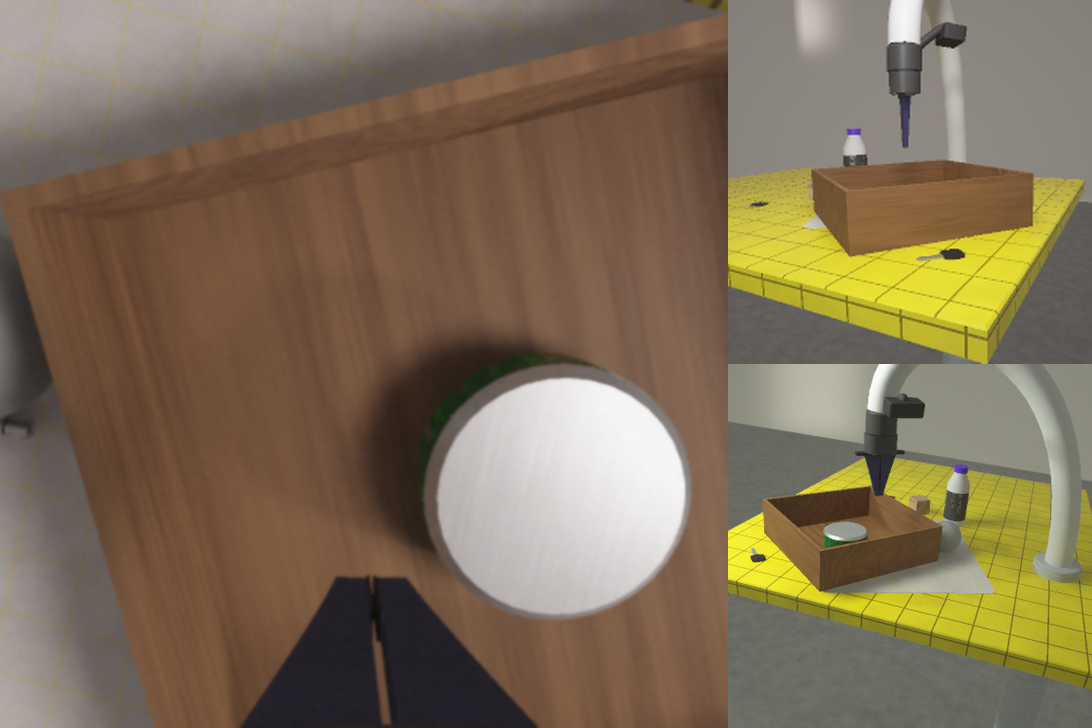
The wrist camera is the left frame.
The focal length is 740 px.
how far between point (240, 82) and the can seen at (552, 485)
I need it in cm. Tell me briefly. Answer: 16.9 centimeters or so.
how far between point (629, 435) and the bin seen at (417, 268)
I need it in cm. Tell me briefly. Answer: 8.8 centimeters or so.
how far between point (418, 436) and point (490, 349)
I need it in cm. Tell me briefly. Answer: 4.0 centimeters or so.
how far between point (673, 399) and point (369, 178)
I need it in cm. Tell me briefly. Answer: 13.3 centimeters or so.
Range to the bin seen at (417, 268)? I need it in cm. Tell me briefly. Answer: Estimated at 25.8 centimeters.
